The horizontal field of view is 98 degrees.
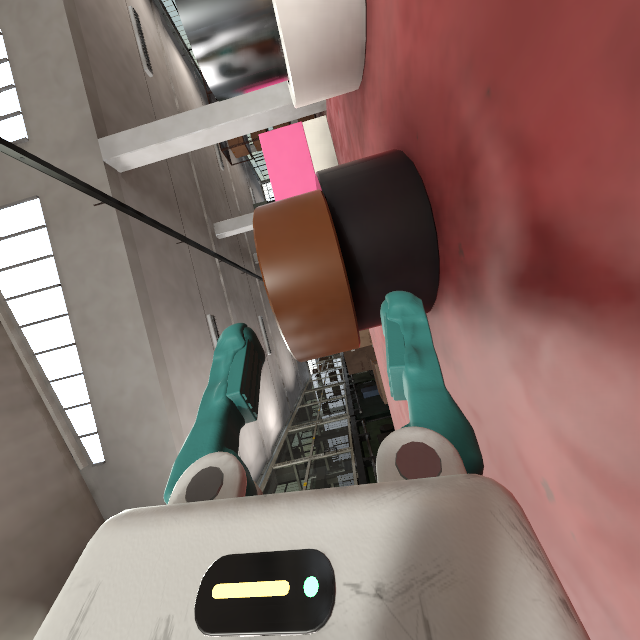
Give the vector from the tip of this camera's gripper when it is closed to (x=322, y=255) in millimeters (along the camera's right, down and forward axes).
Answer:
(1, -32, -4)

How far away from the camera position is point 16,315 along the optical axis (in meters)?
4.021

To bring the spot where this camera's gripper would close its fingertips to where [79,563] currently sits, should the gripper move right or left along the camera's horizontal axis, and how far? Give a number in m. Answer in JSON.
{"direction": "left", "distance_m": 0.039}

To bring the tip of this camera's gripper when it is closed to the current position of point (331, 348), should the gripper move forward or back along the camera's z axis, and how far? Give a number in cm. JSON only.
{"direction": "forward", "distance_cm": 2.0}

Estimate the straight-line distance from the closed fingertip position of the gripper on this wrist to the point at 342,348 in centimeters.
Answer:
2.9

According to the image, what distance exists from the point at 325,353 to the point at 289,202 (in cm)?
7.8

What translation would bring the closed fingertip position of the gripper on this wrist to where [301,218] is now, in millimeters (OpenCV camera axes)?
(-8, -50, 2)

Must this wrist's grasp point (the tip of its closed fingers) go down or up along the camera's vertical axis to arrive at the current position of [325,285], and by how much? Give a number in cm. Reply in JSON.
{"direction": "up", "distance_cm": 1.9}

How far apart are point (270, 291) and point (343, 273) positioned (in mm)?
33

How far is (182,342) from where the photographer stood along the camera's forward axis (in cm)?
477.0

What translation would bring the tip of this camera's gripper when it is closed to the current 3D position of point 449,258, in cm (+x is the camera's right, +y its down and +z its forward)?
(6.0, -3.2, 0.5)

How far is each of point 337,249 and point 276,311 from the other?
0.038 m

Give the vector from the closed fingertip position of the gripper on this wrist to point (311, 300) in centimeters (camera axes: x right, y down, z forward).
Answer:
(-0.3, -1.3, -0.1)

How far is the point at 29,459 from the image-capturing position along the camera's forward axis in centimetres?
353.8

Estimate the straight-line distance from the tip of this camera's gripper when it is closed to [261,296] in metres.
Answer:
10.987

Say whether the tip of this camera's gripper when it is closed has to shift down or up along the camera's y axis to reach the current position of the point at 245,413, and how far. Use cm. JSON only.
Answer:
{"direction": "down", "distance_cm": 2.8}

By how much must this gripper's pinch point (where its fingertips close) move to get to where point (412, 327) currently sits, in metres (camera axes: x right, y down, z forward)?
(0.032, -0.002, -0.026)

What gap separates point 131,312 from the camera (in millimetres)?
3928

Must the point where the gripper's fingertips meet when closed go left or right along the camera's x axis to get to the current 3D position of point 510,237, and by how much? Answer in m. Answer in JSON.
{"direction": "right", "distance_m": 0.058}

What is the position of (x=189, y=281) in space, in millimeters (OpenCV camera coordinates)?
(-2611, -770, 5556)
